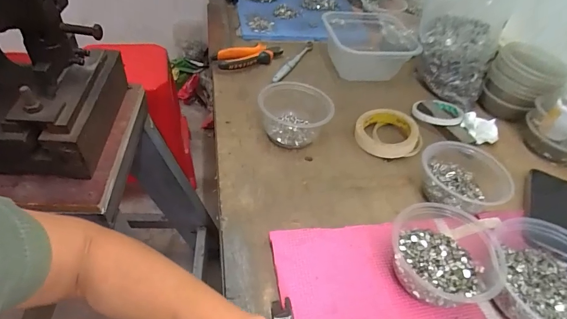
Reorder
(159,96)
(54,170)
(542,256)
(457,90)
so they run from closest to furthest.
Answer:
1. (542,256)
2. (54,170)
3. (457,90)
4. (159,96)

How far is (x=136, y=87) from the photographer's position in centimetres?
67.9

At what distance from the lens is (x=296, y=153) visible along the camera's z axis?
55.5 centimetres

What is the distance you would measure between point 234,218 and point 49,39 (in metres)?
0.340

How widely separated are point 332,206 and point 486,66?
17.25 inches

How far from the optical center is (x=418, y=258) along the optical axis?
0.399 metres

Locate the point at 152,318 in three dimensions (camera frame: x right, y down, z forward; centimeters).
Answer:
(-11.3, 13.7, 30.2)

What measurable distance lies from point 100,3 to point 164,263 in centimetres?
120.0

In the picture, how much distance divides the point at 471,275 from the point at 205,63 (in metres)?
1.467

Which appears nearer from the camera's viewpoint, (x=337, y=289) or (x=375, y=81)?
(x=337, y=289)

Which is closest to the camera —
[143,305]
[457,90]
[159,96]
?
[143,305]

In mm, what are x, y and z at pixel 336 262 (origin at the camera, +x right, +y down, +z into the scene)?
(62, 121, 413)

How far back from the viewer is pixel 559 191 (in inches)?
24.83

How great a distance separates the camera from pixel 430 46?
2.227 ft

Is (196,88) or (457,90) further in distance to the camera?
(196,88)

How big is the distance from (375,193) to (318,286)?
175 millimetres

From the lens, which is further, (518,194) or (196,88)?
(196,88)

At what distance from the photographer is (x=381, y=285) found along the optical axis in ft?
1.311

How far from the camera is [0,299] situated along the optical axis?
245mm

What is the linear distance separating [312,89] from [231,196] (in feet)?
0.733

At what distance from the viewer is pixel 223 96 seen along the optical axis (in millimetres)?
628

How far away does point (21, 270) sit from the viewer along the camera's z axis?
0.842 feet

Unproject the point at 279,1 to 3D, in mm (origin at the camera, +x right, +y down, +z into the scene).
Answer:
(-10, -392, 877)
